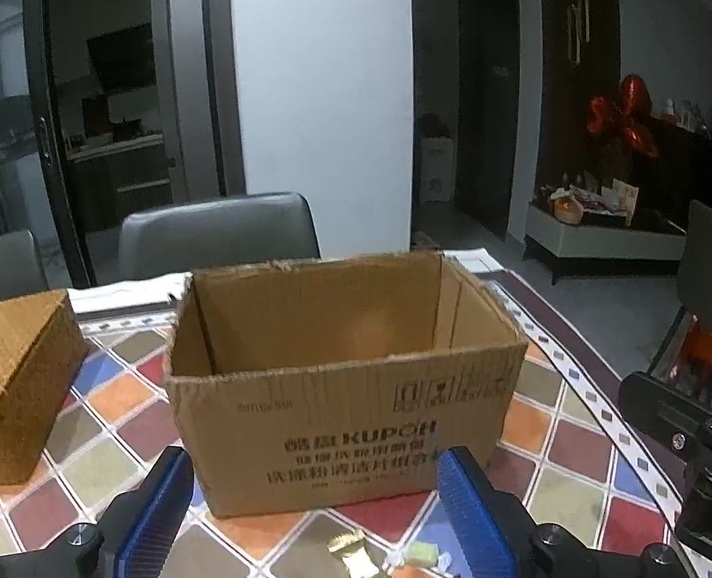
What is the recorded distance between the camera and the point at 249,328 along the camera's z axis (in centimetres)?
36.9

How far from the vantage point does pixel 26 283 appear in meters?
0.698

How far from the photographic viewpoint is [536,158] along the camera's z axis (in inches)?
93.07

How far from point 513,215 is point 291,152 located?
192.8cm

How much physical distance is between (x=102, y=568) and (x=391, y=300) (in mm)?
343

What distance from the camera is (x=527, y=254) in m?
2.604

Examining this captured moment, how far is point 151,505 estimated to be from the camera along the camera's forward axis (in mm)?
80

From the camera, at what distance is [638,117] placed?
2130mm

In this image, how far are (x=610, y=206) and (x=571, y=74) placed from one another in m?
0.848

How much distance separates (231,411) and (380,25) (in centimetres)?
138.9

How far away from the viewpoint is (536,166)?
94.15 inches

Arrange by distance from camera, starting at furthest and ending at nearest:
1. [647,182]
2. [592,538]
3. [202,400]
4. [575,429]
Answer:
[647,182] > [575,429] > [592,538] > [202,400]

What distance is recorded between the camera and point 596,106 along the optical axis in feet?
6.832

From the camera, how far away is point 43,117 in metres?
1.132

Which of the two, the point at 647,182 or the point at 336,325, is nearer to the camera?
the point at 336,325

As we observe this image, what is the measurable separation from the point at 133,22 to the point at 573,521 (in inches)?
149.73

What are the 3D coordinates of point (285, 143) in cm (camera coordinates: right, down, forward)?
(-22.7, -49.9, 133.7)

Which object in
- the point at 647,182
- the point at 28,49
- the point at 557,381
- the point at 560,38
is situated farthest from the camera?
the point at 647,182

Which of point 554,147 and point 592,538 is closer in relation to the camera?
point 592,538

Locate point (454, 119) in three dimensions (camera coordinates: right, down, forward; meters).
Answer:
(0.901, -1.541, 3.459)

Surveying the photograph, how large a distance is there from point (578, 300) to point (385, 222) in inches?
53.47

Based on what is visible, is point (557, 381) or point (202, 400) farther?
point (557, 381)

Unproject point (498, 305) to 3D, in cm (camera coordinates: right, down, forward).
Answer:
(10.6, 1.0, 29.7)
